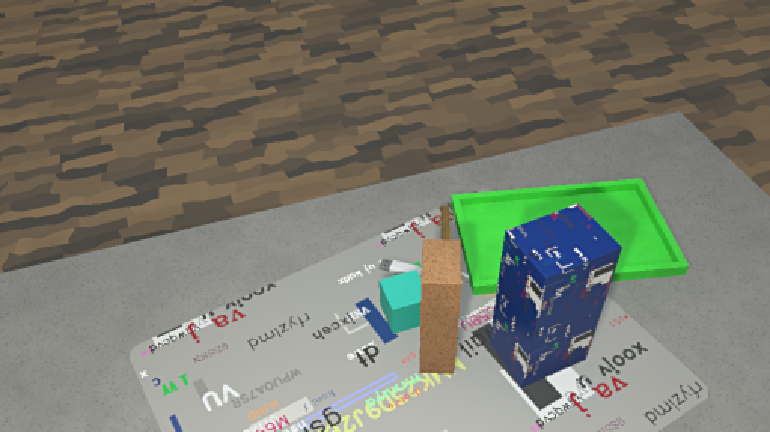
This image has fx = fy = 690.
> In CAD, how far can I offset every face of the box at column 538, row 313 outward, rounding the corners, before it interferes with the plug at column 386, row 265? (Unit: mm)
101 mm.
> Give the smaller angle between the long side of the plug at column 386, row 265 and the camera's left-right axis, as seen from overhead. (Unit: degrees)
20 degrees.
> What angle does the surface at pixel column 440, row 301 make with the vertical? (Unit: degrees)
0 degrees.
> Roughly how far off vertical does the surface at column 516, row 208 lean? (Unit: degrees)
89 degrees.
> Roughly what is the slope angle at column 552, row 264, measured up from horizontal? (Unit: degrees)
1 degree.
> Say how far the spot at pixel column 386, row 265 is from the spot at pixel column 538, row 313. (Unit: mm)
215 mm.
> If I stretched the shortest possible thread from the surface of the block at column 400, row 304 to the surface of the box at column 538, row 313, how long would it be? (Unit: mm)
60 mm.
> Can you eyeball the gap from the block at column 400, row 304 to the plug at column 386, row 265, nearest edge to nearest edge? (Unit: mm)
18 mm.
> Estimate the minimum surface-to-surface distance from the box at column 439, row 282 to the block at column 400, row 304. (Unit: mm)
5 mm.
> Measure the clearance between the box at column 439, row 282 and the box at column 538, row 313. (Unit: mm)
33 mm.
